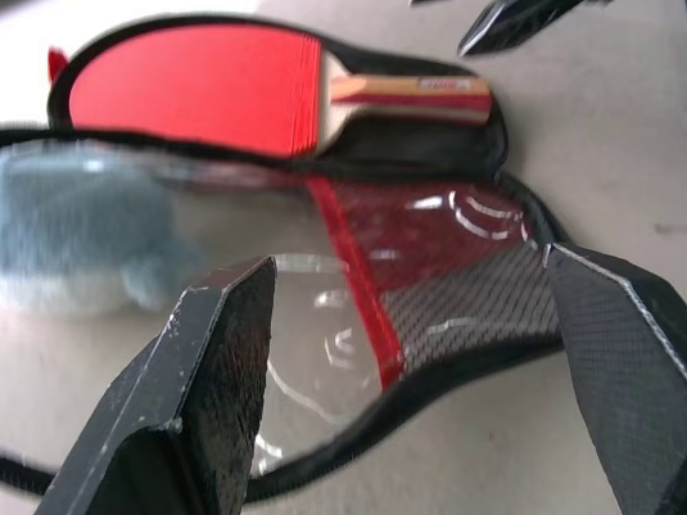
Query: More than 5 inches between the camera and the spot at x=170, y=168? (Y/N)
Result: Y
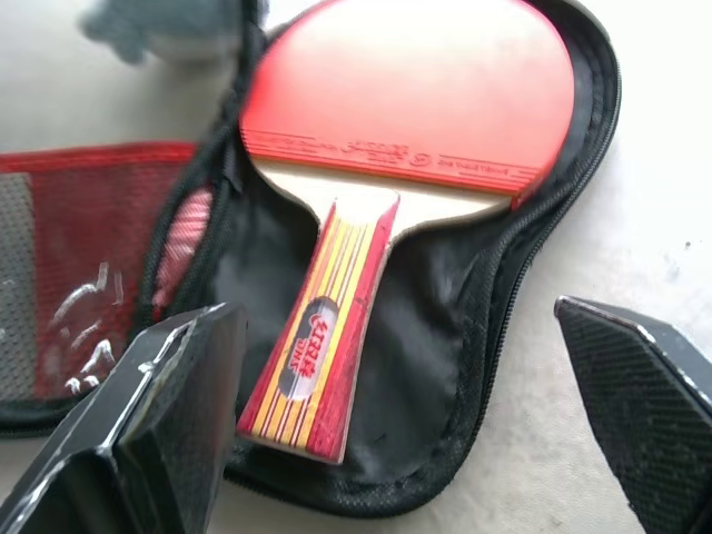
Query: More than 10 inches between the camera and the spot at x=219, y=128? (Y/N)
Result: N
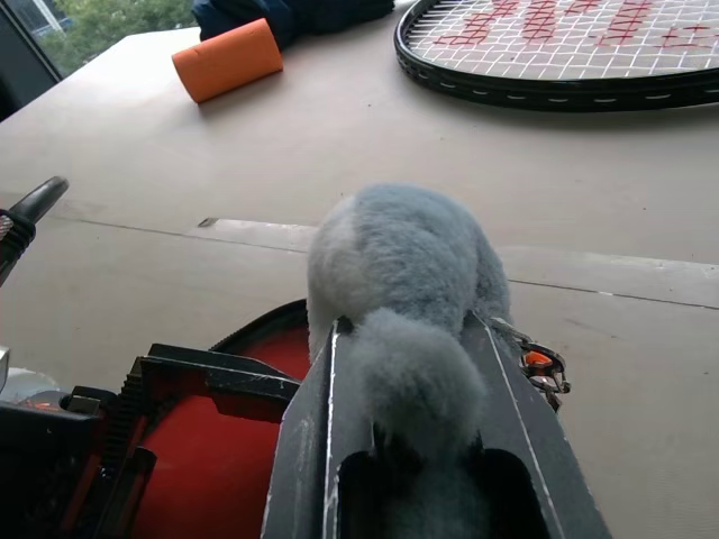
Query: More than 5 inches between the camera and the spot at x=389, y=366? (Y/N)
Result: N
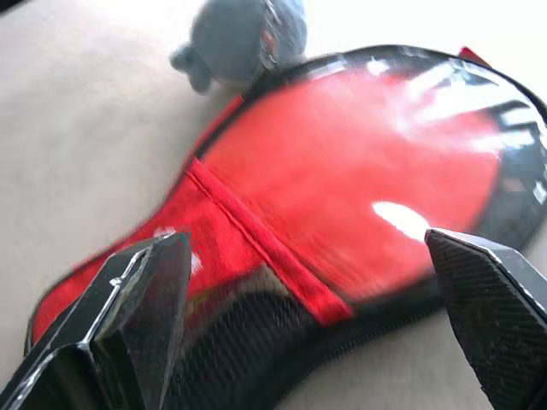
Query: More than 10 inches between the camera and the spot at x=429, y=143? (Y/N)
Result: N
